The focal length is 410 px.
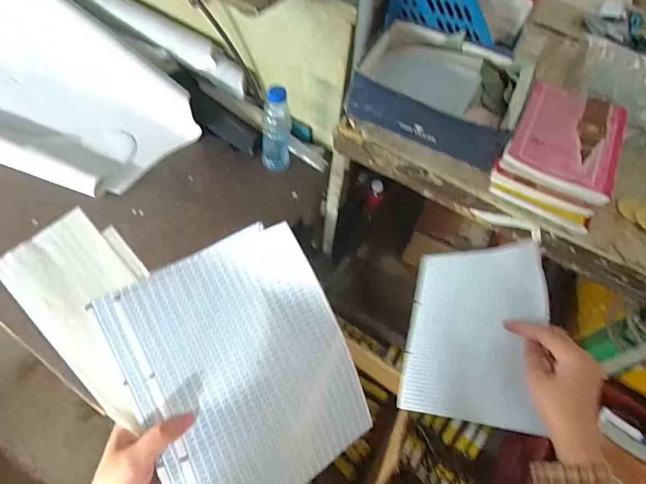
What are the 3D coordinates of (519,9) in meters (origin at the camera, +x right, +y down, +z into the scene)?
(0.399, -0.474, 0.836)

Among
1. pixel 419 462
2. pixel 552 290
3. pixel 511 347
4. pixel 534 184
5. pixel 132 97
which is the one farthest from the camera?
pixel 552 290

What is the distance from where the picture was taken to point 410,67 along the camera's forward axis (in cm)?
85.7

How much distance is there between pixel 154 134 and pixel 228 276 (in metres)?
0.801

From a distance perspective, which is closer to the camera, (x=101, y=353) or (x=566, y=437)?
(x=101, y=353)

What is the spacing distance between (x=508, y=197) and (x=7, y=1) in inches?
56.92

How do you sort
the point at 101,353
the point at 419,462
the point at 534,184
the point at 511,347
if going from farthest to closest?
the point at 419,462, the point at 534,184, the point at 511,347, the point at 101,353

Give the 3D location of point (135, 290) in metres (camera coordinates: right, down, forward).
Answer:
(-0.153, 0.039, 0.337)

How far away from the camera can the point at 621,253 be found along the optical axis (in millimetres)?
695

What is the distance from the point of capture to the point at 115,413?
320 millimetres

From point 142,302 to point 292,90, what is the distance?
0.809 meters

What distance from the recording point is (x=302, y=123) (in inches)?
42.44

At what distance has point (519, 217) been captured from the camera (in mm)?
725

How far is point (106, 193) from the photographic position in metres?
0.938

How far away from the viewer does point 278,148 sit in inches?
38.21

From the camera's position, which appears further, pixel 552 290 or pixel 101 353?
pixel 552 290

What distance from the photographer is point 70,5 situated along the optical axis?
3.716 feet

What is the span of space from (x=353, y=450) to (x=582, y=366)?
86.7cm

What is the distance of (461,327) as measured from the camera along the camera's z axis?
0.488 m

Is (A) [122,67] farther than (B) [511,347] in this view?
Yes

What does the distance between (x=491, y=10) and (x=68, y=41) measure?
3.518ft

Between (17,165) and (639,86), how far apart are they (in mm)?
1362

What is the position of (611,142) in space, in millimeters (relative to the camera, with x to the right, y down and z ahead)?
(514, -178, 732)
